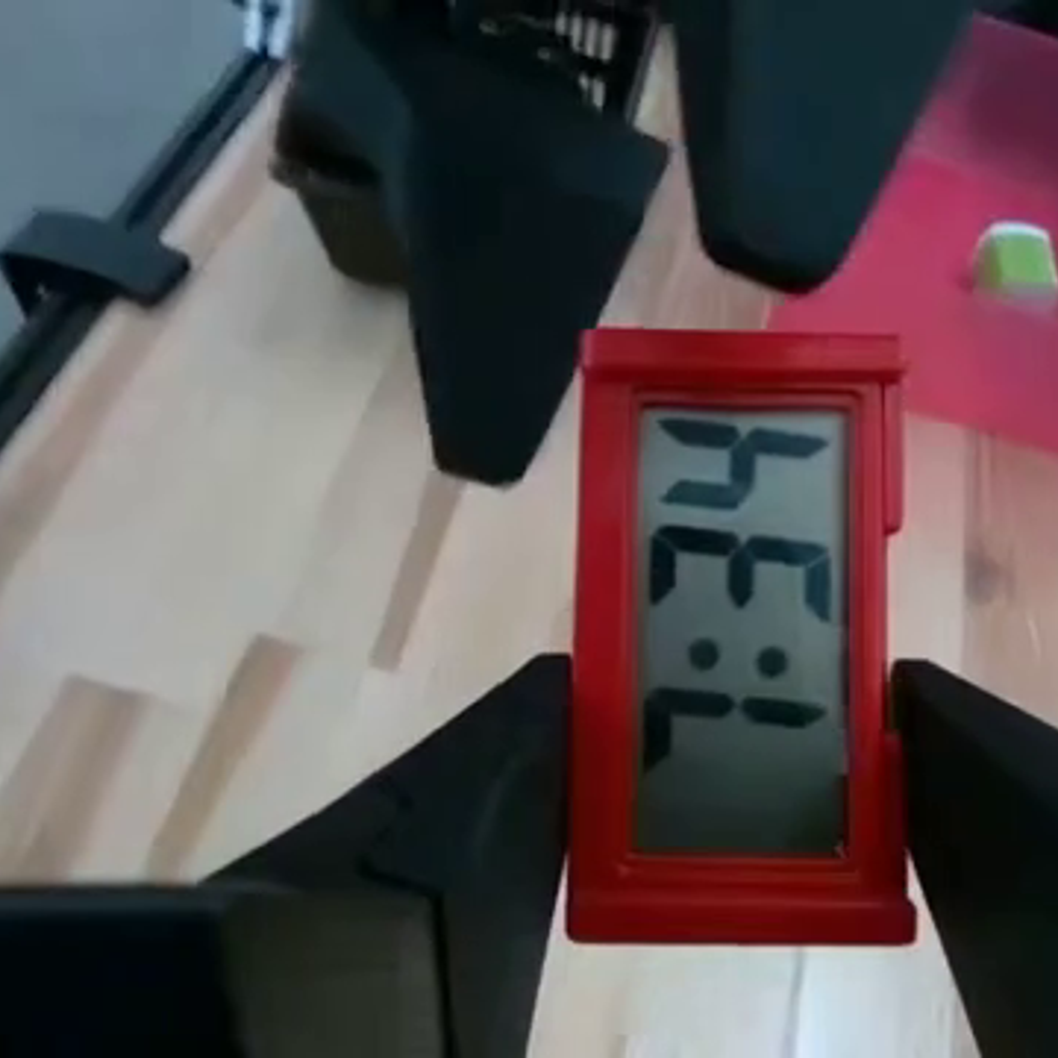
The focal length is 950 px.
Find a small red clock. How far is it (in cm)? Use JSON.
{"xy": [739, 794], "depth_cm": 9.6}
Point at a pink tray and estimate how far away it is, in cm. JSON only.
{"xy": [1050, 116], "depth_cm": 45.0}
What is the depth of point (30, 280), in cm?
34.0
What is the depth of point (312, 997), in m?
0.042
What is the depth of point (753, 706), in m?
0.096
